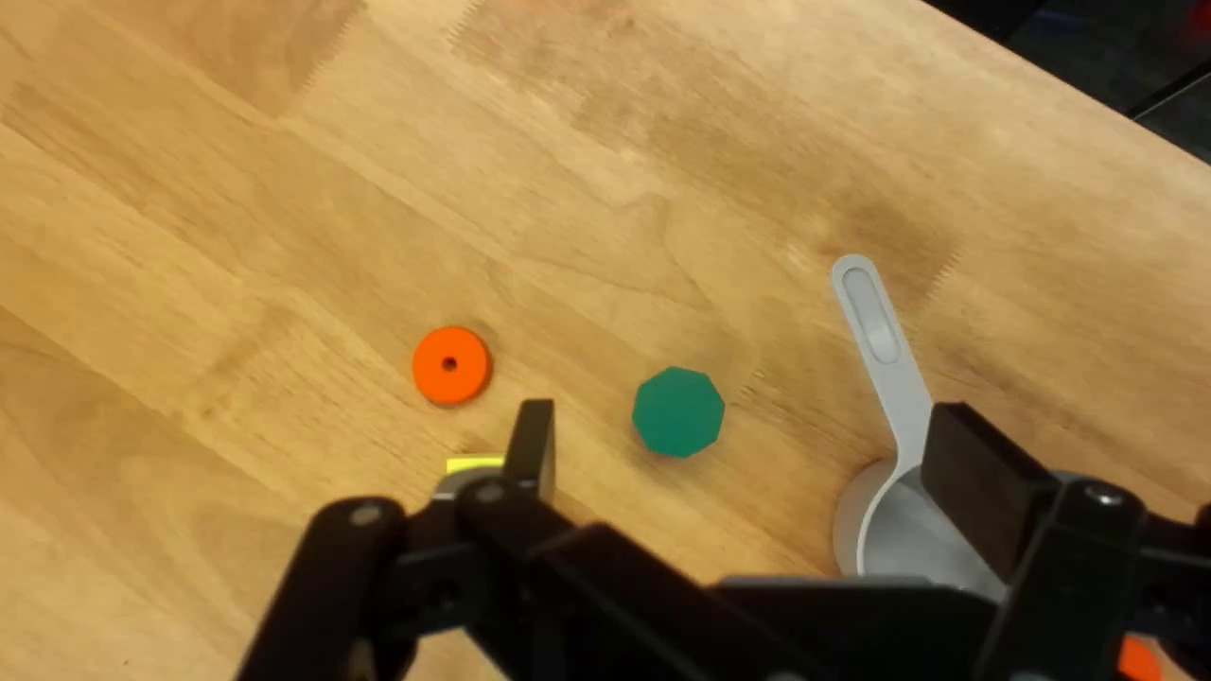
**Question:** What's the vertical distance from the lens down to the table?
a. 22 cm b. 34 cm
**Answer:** b. 34 cm

